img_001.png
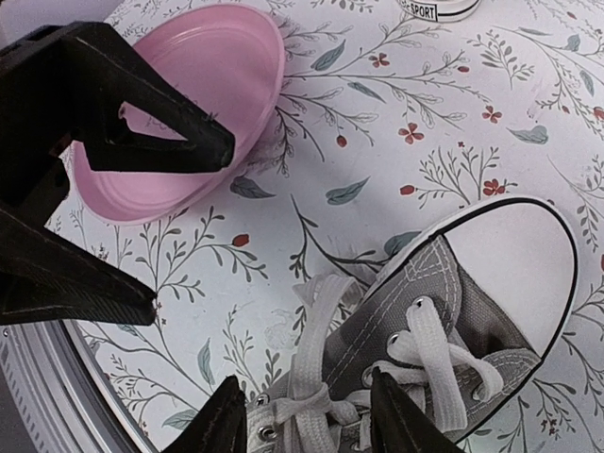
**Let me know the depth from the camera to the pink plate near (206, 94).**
~0.223 metres

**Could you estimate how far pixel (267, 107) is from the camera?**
~0.176 metres

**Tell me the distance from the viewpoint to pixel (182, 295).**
~0.191 metres

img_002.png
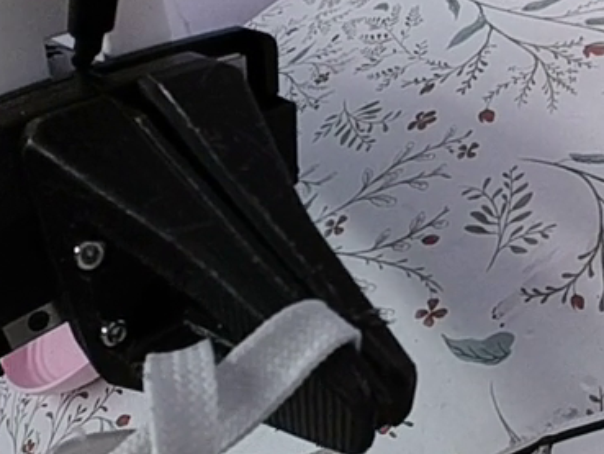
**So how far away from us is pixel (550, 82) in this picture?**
~0.264 metres

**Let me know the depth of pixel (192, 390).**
~0.066 metres

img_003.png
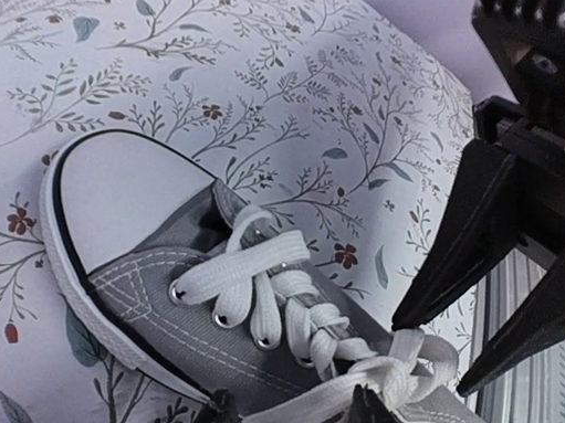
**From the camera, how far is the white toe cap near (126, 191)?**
~0.127 metres

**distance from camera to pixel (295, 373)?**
~0.122 metres

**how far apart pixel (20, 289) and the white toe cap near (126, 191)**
~0.065 metres

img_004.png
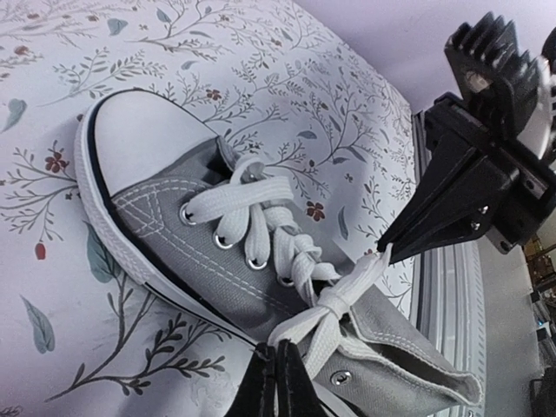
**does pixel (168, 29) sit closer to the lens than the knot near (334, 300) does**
Nope

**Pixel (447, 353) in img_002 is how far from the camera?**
~0.194 metres

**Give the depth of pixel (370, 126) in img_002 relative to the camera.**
~0.325 metres

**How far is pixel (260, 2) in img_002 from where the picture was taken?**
~0.689 metres

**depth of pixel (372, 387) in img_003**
~0.095 metres

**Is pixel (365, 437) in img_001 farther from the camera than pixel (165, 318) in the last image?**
Nope

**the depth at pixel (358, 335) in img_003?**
~0.126 metres

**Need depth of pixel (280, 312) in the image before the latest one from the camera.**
~0.122 metres

